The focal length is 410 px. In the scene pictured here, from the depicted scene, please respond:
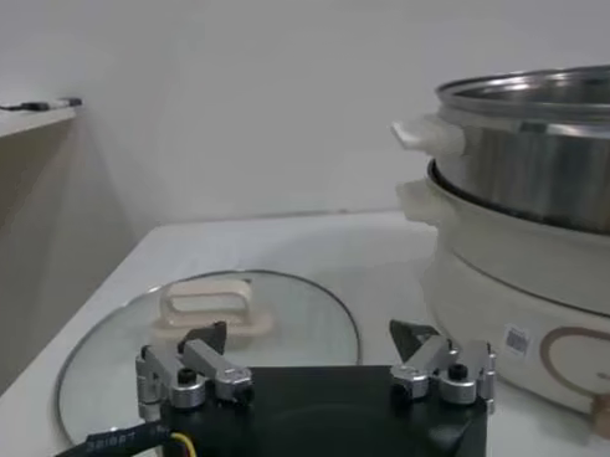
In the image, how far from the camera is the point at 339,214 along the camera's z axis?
0.683 metres

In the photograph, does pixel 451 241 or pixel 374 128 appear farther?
pixel 374 128

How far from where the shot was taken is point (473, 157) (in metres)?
0.300

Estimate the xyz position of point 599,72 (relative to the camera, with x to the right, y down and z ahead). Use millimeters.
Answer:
(303, -160, 430)

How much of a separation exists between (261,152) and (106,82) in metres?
0.259

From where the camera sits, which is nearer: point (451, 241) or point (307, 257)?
point (451, 241)

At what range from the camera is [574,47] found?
57.4 centimetres

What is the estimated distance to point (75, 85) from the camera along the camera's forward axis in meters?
0.613

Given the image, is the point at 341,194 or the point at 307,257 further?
the point at 341,194

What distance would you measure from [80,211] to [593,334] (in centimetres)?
72.5

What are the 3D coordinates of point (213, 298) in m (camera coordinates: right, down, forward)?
(-0.088, 0.067, 0.386)

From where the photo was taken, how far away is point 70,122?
63.5 centimetres

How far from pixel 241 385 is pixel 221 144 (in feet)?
1.777

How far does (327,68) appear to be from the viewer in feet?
1.957

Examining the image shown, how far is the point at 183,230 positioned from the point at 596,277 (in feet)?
1.835

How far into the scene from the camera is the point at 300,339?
39.4cm

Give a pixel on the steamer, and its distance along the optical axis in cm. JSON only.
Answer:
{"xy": [570, 188], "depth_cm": 24.6}

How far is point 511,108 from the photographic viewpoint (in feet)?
0.848
